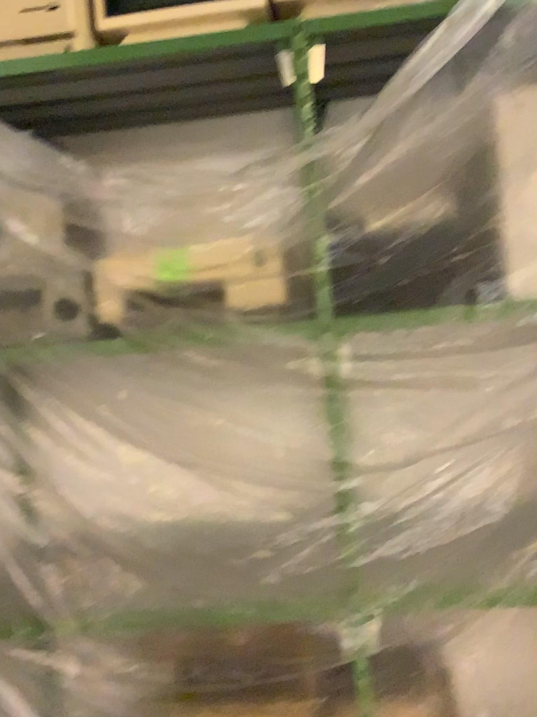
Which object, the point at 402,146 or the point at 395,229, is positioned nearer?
the point at 402,146

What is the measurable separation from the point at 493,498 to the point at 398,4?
44.9 inches

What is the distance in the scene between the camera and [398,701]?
5.71ft

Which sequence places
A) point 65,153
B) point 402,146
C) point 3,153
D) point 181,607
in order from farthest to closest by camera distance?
point 65,153 > point 181,607 > point 3,153 > point 402,146

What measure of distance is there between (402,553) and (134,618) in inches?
25.9

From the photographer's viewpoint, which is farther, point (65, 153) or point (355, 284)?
point (65, 153)

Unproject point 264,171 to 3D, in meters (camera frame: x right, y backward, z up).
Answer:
(-0.01, -1.65, 0.40)

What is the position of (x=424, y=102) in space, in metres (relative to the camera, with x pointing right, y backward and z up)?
(0.33, -1.61, 0.54)

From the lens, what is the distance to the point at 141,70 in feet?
7.05

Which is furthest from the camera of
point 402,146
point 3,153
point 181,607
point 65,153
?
point 65,153

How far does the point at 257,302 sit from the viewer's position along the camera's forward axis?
69.1 inches

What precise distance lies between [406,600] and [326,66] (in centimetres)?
128

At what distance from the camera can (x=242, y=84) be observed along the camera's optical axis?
2259mm

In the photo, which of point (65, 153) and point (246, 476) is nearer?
point (246, 476)

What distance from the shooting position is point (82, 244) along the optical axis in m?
1.81

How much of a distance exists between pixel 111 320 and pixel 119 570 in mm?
606

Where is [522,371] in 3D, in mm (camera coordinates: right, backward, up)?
(546, -1664, -27)

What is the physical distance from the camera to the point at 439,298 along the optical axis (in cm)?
164

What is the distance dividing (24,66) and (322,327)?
90 centimetres

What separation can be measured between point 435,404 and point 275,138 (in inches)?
41.4

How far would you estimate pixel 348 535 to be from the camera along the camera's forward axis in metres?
1.76

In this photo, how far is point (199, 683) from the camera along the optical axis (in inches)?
71.8

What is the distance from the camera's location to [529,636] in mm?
1688
